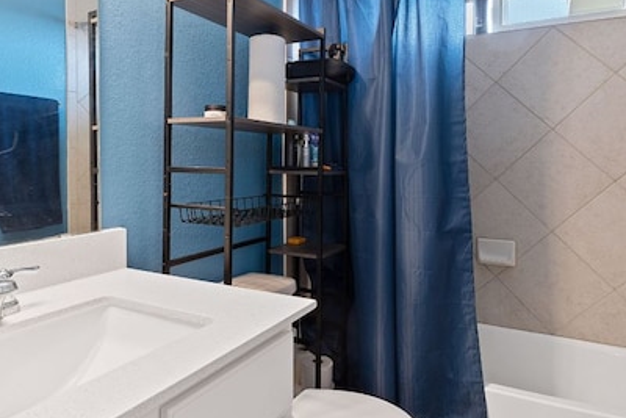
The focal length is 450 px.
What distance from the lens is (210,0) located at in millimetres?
1249

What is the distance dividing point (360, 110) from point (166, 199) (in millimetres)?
886

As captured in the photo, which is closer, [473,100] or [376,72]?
[376,72]

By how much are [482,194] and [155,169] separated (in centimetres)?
165

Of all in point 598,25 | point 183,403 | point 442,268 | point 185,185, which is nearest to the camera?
point 183,403

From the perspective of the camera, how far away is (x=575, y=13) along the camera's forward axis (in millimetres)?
2086

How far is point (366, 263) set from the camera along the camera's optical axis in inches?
71.3

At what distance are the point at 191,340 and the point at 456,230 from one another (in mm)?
1193

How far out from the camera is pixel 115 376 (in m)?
0.63

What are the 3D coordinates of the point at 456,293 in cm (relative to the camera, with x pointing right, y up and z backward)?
(52, -30, -172)

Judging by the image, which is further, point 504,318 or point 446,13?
point 504,318

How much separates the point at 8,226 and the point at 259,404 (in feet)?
2.12

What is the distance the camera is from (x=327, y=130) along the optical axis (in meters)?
1.89

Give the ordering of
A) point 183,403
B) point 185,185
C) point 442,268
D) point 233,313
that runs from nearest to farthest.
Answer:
point 183,403, point 233,313, point 185,185, point 442,268

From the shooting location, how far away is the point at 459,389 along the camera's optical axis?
1737 millimetres

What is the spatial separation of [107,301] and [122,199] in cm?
34

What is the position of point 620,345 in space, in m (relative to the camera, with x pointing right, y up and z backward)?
(1.35, -0.59, -2.14)

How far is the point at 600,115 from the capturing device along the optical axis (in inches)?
81.4

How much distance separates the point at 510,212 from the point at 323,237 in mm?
1027

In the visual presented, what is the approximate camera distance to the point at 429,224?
66.4 inches

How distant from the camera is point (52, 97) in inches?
40.0

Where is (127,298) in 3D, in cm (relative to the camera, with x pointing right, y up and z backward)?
(-39, -18, -95)
